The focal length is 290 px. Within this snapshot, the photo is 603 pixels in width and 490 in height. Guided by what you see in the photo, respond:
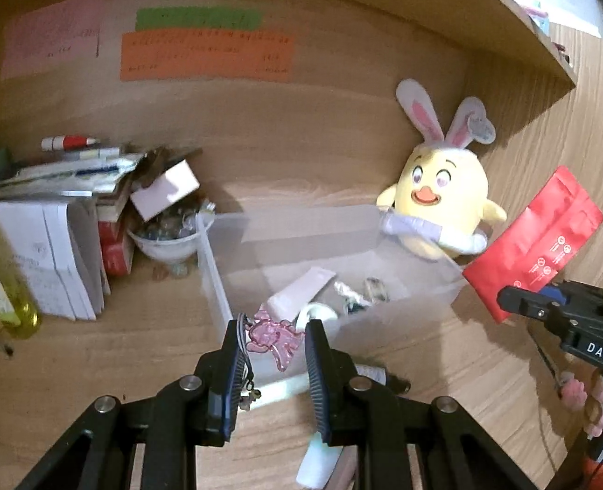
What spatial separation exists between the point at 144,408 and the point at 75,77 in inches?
14.18

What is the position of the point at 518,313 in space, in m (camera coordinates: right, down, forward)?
(0.167, 0.049, 0.168)

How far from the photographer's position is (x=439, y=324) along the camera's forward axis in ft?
1.041

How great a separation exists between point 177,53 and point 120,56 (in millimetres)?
69

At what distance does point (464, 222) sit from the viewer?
1.159 feet

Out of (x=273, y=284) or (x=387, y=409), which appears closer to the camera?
(x=387, y=409)

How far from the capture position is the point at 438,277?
12.43 inches

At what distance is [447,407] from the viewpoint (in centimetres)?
6.4

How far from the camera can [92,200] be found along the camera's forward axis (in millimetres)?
216

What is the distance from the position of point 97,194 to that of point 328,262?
287 mm

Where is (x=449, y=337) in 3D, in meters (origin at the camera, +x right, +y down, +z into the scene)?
(0.180, 0.108, 0.301)

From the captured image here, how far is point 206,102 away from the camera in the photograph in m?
0.305

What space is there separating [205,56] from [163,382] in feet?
1.134

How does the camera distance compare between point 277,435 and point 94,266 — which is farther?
point 94,266

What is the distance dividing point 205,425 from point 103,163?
0.814 ft

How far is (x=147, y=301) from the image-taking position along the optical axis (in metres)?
0.270

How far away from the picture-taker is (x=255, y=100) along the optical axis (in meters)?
0.326

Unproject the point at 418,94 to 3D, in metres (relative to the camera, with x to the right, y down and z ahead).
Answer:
(0.180, -0.227, 0.364)

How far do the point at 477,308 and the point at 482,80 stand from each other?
37.2 cm

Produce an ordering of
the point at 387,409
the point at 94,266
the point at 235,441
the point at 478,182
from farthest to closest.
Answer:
the point at 478,182 → the point at 94,266 → the point at 235,441 → the point at 387,409

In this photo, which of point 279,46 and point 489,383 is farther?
point 279,46

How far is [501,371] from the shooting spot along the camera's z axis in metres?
0.262

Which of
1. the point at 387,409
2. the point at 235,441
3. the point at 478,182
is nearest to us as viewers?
the point at 387,409
